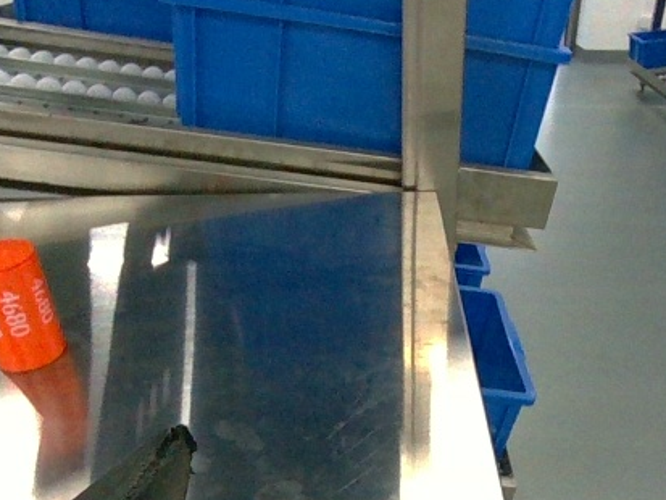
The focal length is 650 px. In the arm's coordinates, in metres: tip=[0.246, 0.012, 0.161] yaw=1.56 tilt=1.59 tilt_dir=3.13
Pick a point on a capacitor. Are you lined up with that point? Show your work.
Capacitor: pixel (12, 304)
Where the gripper would land if lowered straight down: below the picture
Offset right in the picture ≈ -0.267 m
Offset up in the picture ≈ 0.294 m
Picture right, in the arm's axes = (cos(yaw), sin(yaw)) = (cos(1.56), sin(1.56)) = (0.011, 1.000)
Picture up, in the arm's axes = (-sin(yaw), cos(yaw)) = (-1.000, 0.011)
Move = offset right × picture right + offset up × picture up = -0.267 × (0.011, 1.000) + 0.294 × (-1.000, 0.011) = (-0.297, -0.264) m
Target = tip + move = (0.246, 0.012) + (-0.297, -0.264) = (-0.051, -0.252) m
Distance to move = √((-0.297)² + (-0.264)²) = 0.397 m
Lined up (within 0.02 m)? 0.397 ≥ 0.02, so no
